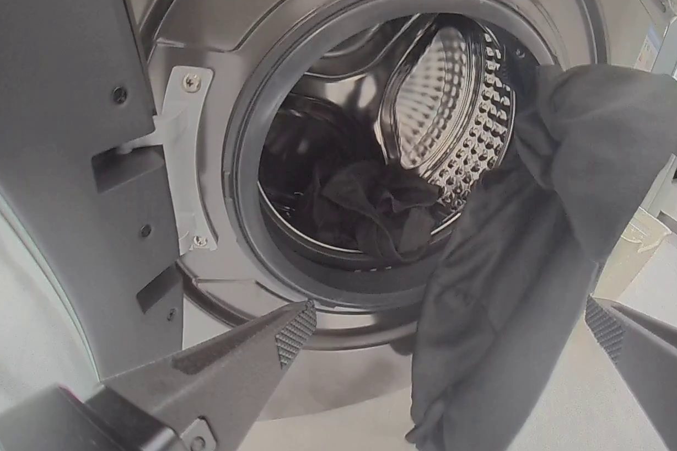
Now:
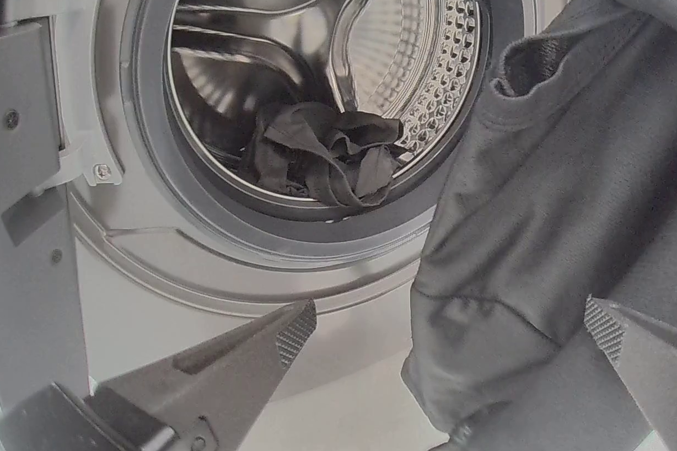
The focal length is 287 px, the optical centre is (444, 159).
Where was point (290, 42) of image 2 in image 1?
[343, 100]
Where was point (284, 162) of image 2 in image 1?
[337, 217]
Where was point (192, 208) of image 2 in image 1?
[270, 268]
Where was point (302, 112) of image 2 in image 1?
[355, 172]
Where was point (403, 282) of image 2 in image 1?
hidden
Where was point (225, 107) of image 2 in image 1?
[279, 149]
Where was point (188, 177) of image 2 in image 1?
[270, 246]
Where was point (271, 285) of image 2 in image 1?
[322, 323]
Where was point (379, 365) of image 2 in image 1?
[400, 393]
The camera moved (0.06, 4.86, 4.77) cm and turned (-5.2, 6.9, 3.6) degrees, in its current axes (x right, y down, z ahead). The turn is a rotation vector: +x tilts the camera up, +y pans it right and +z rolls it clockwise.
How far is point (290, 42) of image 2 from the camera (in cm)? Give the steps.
In image 1: (343, 100)
Lens distortion: too large to triangulate
Estimated depth: about 36.5 cm
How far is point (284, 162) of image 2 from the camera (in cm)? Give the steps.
In image 1: (337, 217)
Lens distortion: too large to triangulate
Estimated depth: about 28.1 cm
